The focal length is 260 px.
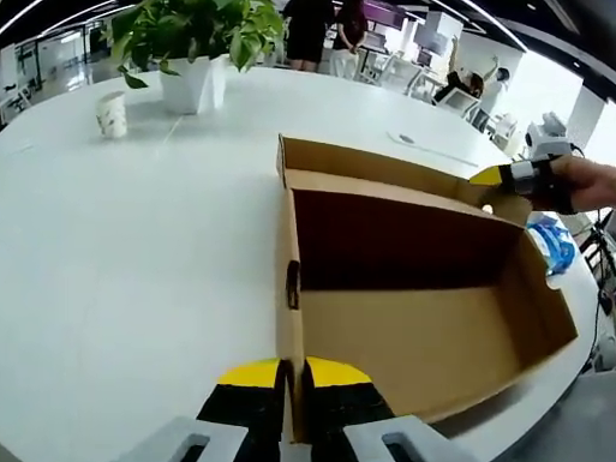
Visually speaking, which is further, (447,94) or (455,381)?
(447,94)

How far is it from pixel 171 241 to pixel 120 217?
0.084m

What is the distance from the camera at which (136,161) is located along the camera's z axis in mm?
314

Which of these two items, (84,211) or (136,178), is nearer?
(84,211)

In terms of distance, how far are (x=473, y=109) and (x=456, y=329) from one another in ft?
11.787

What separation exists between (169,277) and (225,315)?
6.5 centimetres

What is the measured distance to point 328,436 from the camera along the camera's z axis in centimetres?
5.7

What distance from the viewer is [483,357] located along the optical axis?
0.600 feet

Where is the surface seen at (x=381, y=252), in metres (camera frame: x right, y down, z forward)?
(0.062, 0.018, 0.206)

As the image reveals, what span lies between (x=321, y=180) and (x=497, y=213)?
0.250 meters

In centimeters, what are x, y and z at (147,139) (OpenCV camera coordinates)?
(-27.9, -16.6, 36.0)

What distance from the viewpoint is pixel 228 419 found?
0.061 meters

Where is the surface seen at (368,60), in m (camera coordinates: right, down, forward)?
(0.849, -2.364, 2.859)

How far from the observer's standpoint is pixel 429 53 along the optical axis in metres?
2.828

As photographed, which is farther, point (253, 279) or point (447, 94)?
point (447, 94)

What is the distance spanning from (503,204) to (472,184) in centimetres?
5.7

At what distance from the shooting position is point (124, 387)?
127mm

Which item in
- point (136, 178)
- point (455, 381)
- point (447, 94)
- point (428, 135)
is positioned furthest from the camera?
point (447, 94)

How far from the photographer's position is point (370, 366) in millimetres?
166

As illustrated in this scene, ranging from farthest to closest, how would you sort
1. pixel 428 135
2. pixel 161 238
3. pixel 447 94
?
pixel 447 94
pixel 428 135
pixel 161 238

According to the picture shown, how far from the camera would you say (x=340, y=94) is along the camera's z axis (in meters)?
0.715

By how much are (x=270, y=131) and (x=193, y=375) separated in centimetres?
40.0

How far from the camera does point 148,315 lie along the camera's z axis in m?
0.174
